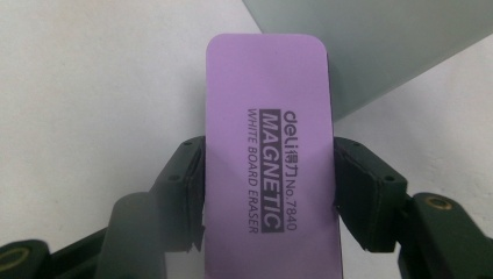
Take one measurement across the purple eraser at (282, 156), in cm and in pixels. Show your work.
True span: about 4.1 cm
Endpoints: (206, 156), (331, 156)
Apparent span = 331 - 206 = 125 px
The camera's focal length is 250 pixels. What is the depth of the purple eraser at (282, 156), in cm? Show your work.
Distance = focal length * true span / apparent span = 250 * 4.1 / 125 = 8.2 cm
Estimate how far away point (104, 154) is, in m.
0.126
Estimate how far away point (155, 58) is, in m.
0.139
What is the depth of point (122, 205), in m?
0.062
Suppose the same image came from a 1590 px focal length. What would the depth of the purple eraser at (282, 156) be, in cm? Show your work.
Distance = focal length * true span / apparent span = 1590 * 4.1 / 125 = 52.2 cm
